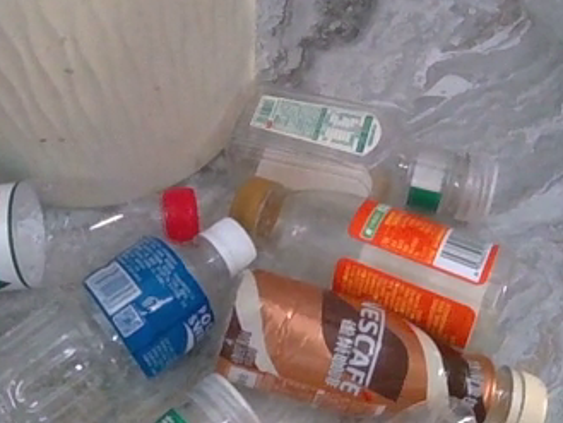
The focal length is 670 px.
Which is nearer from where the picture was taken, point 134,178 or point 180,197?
point 180,197

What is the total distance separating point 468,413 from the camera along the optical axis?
12.94 inches

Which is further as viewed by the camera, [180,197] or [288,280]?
[180,197]

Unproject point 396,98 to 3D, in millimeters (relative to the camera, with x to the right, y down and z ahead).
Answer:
(83, -83, 488)

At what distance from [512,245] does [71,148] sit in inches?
10.74

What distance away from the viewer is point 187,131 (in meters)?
0.411

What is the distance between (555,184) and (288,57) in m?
0.213

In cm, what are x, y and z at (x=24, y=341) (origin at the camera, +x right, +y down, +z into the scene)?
(-12.9, 6.5, 33.9)

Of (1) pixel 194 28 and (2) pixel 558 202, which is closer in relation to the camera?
(1) pixel 194 28

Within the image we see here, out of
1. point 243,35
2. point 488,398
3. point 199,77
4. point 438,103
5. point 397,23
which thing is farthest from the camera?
point 397,23

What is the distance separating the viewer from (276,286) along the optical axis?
0.345m

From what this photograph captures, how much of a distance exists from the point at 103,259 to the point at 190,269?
8.8cm

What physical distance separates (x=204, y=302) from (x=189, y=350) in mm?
30

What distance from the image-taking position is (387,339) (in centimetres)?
33.5

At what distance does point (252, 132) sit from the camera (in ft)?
1.333

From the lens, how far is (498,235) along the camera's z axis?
0.427 meters

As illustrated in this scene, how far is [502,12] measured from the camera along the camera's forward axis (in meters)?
0.536

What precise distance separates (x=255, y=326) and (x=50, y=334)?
104 mm

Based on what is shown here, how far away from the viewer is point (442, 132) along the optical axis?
1.544 ft

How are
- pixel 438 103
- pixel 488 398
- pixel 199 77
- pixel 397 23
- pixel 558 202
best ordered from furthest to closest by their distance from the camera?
1. pixel 397 23
2. pixel 438 103
3. pixel 558 202
4. pixel 199 77
5. pixel 488 398

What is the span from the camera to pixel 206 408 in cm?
32.7

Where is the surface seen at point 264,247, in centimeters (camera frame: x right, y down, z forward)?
(-1.0, 2.0, 39.8)

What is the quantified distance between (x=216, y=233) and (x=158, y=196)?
0.259 feet
